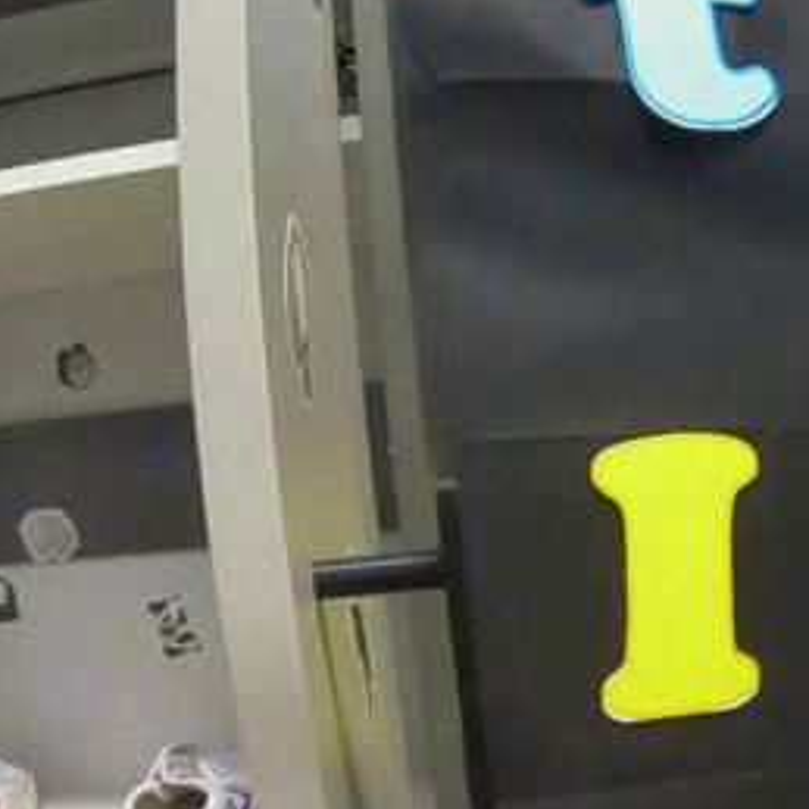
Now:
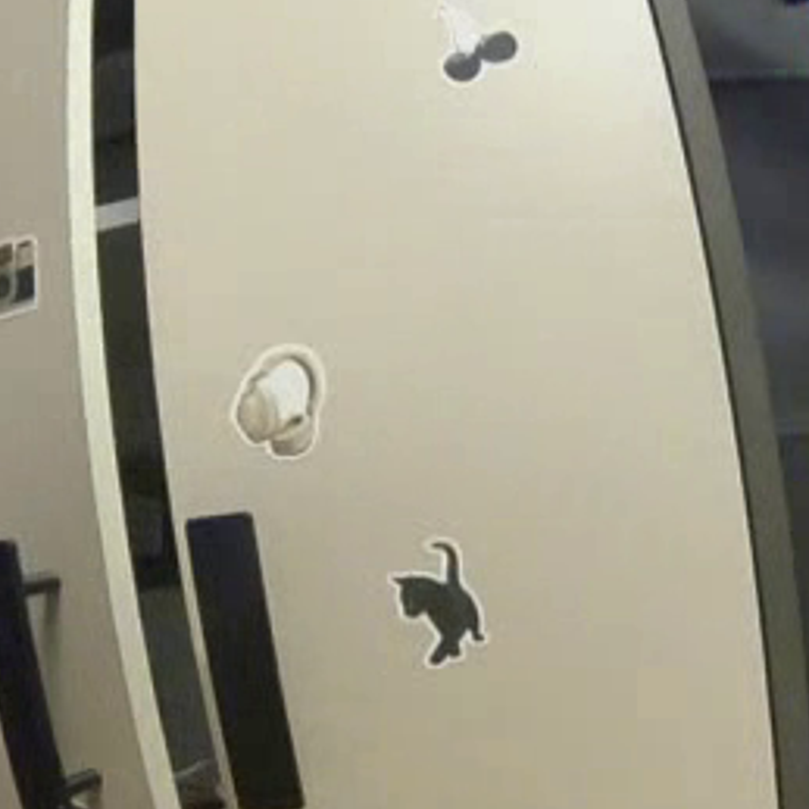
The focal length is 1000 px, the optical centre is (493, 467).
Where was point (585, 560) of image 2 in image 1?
hidden
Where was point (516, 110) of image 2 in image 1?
hidden
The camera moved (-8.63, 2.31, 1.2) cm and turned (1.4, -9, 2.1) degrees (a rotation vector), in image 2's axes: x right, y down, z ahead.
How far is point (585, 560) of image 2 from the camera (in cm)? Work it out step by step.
In image 1: hidden, so can't triangulate
Estimated depth ~ 43.1 cm
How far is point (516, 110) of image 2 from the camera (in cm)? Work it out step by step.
In image 1: hidden, so can't triangulate
Estimated depth ~ 43.7 cm
